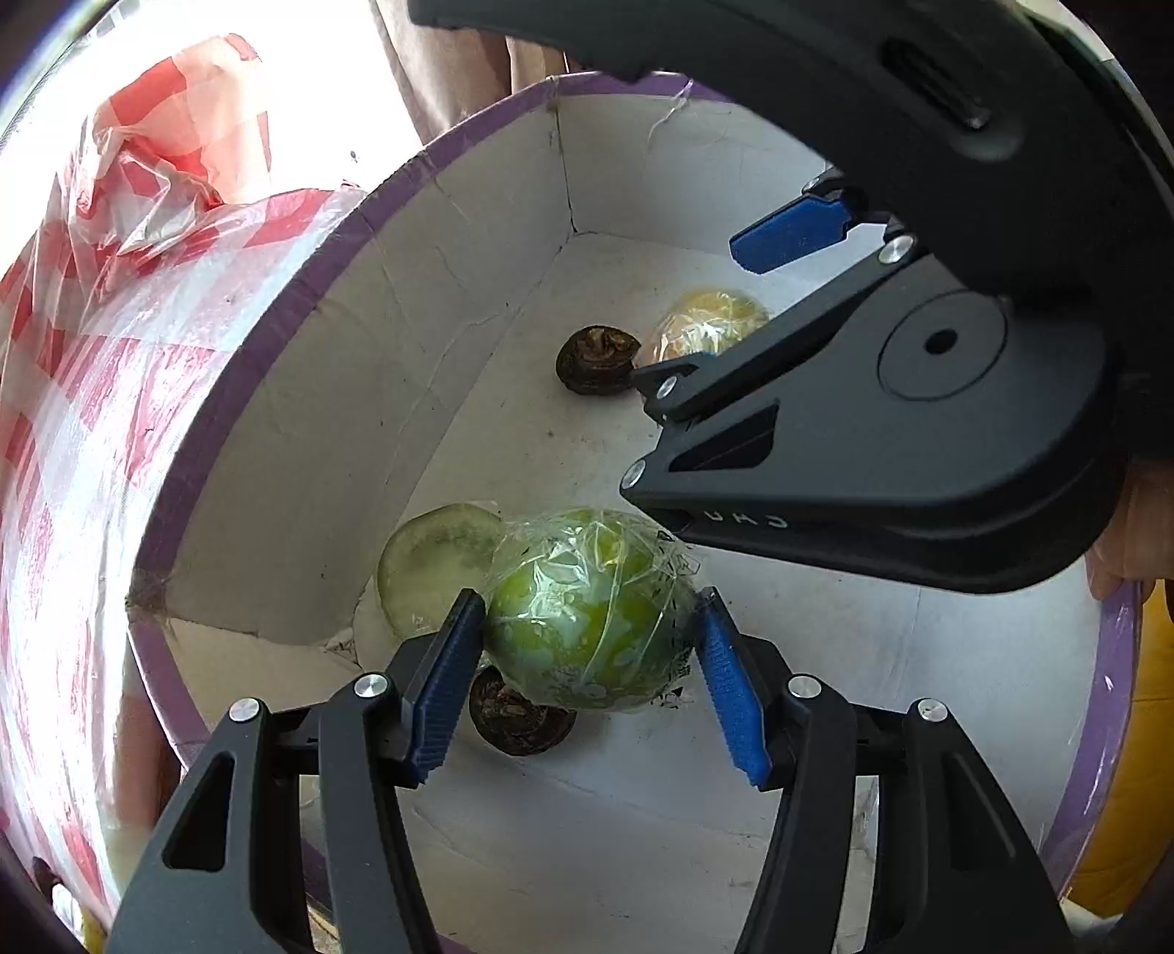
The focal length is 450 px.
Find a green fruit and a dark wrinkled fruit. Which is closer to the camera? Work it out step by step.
Green fruit: pixel (593, 597), depth: about 10.0 cm
Dark wrinkled fruit: pixel (596, 356), depth: about 19.9 cm
Compare the depths: 10.0 < 19.9
Closer: green fruit
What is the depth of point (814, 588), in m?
0.167
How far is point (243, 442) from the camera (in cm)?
10.8
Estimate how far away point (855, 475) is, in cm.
3.8
